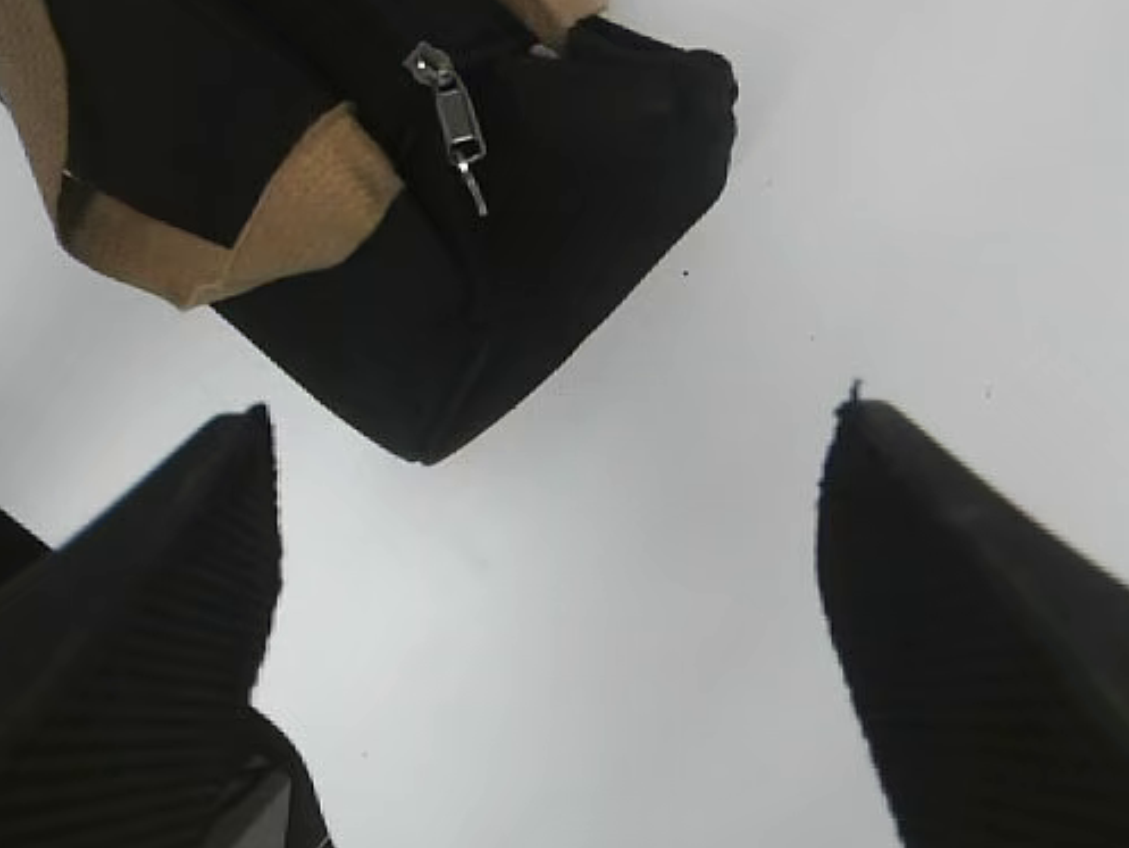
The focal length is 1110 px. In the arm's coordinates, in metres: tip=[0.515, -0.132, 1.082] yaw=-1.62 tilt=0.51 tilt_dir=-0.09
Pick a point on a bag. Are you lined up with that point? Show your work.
Bag: at (223, 12)
Going straight down, the gripper lands at: (523, 398)
Error right in the image ≈ -0.074 m
Error up in the image ≈ 0.098 m
Image right, in the arm's axes = (cos(yaw), sin(yaw)) = (cos(-1.62), sin(-1.62)) = (-0.049, -0.999)
Image up, in the arm's axes = (-sin(yaw), cos(yaw)) = (0.999, -0.049)
Move = error right × image right + error up × image up = -0.074 × (-0.049, -0.999) + 0.098 × (0.999, -0.049) = (0.102, 0.069) m
New position = tip + move = (0.515, -0.132) + (0.102, 0.069) = (0.617, -0.063) m
Distance to move = √(0.102² + 0.069²) = 0.123 m
Lined up (within 0.02 m)? 0.123 ≥ 0.02, so no
